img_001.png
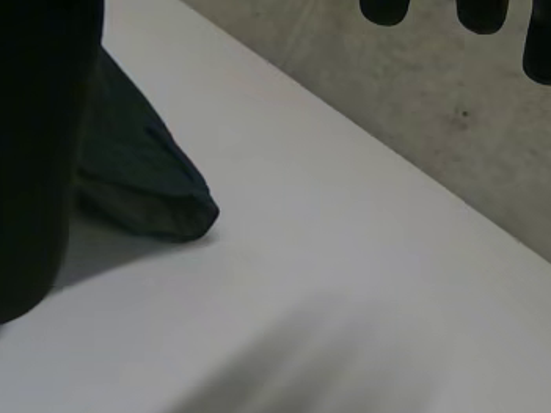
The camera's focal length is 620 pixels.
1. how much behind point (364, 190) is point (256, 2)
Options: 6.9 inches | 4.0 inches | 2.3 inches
6.9 inches
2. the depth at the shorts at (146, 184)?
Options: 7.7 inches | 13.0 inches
13.0 inches
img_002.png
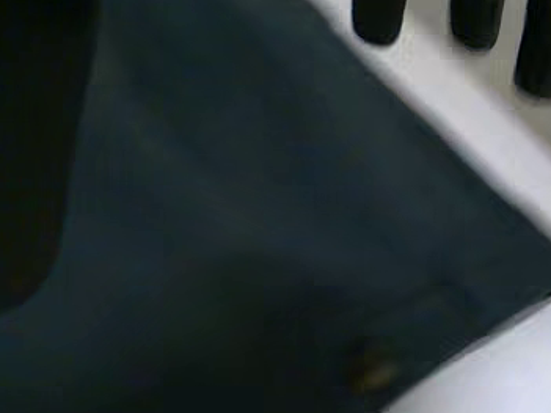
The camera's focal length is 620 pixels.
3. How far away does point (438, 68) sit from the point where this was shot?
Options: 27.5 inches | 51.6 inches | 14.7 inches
27.5 inches
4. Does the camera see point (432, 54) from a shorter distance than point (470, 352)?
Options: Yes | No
No
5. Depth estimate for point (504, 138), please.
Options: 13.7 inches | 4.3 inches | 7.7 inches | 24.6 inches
24.6 inches
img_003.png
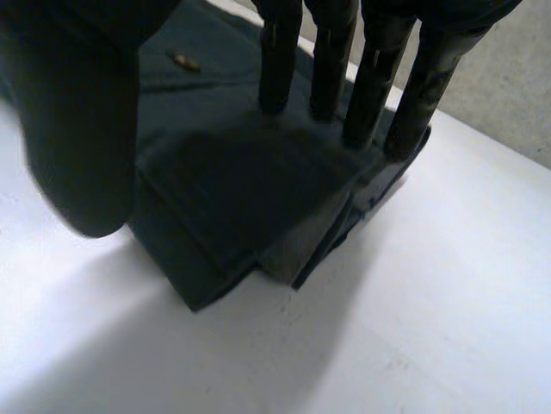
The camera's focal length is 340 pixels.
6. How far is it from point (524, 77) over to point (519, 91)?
0.8 inches
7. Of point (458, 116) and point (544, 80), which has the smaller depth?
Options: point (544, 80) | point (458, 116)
point (544, 80)
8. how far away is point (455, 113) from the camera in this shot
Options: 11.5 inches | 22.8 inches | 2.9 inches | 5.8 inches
22.8 inches
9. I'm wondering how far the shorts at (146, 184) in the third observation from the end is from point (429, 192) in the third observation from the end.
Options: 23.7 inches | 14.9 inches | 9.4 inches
14.9 inches
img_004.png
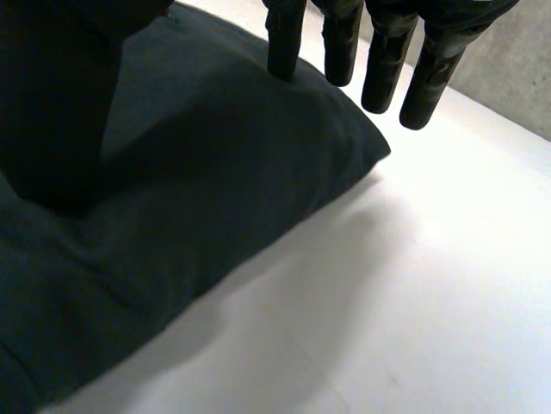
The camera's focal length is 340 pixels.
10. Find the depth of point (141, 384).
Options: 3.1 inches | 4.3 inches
4.3 inches
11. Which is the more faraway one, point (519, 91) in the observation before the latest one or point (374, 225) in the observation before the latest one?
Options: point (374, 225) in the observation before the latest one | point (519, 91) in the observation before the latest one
point (519, 91) in the observation before the latest one
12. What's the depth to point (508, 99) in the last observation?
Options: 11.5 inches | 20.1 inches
20.1 inches
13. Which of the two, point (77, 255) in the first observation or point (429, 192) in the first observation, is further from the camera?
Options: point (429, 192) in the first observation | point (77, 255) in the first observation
point (429, 192) in the first observation
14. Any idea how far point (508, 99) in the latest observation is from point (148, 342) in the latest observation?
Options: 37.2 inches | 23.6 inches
23.6 inches
